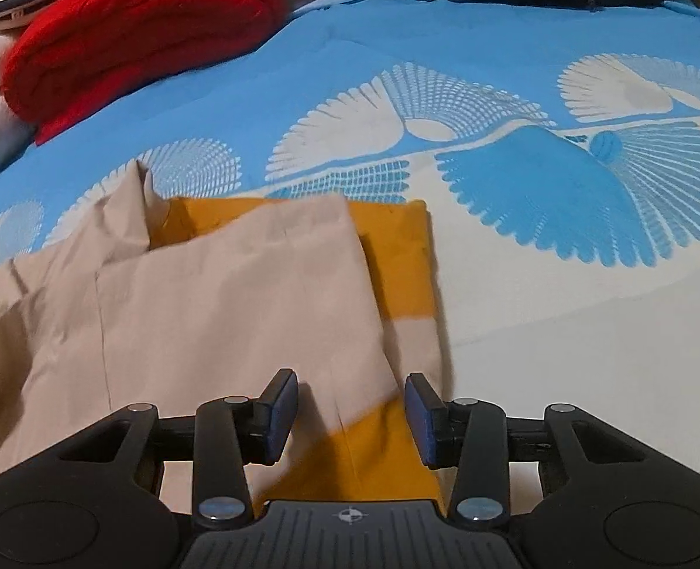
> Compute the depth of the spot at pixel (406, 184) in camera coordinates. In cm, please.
33.0
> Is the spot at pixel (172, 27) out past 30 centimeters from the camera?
Yes.
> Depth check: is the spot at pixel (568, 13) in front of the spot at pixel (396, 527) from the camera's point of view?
No.
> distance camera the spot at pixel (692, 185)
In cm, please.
25.6
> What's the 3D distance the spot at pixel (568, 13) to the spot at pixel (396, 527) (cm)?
72.2
